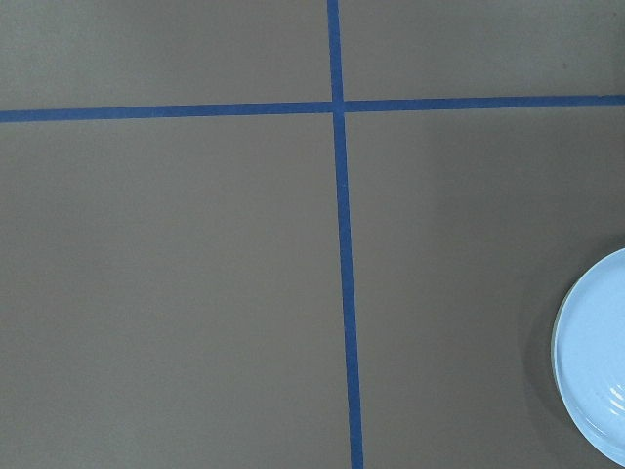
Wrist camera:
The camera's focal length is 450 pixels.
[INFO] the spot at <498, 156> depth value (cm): 39.6
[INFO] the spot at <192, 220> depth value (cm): 38.1
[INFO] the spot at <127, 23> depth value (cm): 39.3
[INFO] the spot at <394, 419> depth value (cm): 37.3
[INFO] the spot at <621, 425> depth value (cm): 37.4
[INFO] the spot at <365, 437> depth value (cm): 37.1
